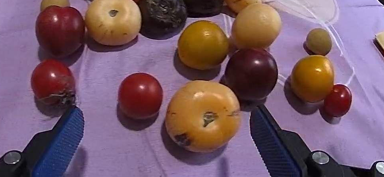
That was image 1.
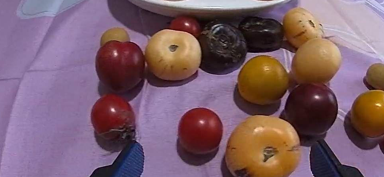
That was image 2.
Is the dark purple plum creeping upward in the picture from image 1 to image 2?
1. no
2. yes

1

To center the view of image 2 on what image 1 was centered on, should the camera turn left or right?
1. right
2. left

1

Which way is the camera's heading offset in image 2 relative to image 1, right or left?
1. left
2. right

1

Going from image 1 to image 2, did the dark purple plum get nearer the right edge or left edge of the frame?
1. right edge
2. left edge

1

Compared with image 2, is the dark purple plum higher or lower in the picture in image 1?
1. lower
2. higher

2

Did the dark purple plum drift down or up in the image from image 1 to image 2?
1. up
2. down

2

